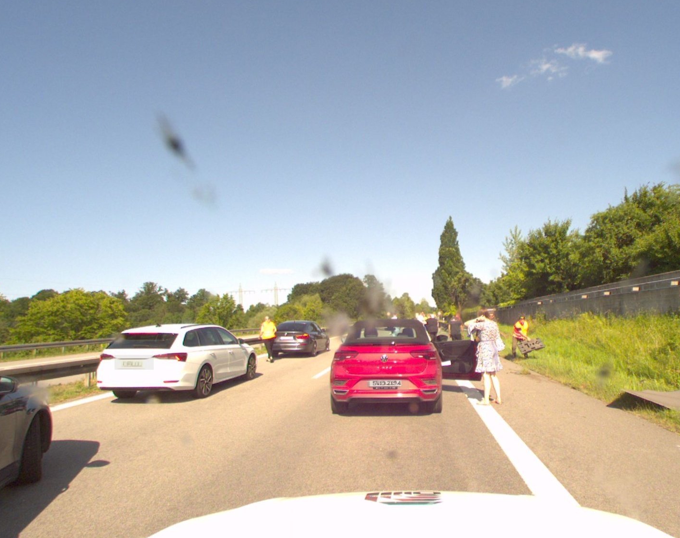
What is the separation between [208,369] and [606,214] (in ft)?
60.9

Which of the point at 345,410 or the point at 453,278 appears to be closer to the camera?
the point at 345,410

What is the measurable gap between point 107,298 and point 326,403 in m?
42.5

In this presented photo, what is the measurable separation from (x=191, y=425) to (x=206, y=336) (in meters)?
3.39

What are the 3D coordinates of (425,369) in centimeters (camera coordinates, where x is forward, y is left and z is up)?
(675, -130, -149)

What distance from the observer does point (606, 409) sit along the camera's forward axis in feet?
22.5

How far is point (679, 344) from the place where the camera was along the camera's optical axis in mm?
10780

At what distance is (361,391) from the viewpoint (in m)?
6.78

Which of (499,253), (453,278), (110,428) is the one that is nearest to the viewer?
(110,428)

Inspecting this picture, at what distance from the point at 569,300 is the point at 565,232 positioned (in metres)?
7.32

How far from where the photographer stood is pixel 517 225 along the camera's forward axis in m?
41.9

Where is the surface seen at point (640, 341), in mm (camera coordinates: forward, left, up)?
(12685, -8950, -2081)

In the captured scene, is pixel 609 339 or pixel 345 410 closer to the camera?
pixel 345 410

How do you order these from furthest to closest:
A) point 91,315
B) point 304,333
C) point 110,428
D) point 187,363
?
point 91,315 → point 304,333 → point 187,363 → point 110,428

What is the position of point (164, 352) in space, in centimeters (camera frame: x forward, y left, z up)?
(869, 309, -150)

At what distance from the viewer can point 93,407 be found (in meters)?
8.73

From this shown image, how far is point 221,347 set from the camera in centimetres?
1043

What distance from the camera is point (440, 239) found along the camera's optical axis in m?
64.8

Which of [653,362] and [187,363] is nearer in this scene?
[187,363]

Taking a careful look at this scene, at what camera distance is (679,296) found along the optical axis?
13.5m

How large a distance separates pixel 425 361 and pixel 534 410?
2012 millimetres

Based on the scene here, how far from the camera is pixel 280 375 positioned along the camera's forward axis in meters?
12.9

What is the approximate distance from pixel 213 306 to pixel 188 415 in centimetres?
6766
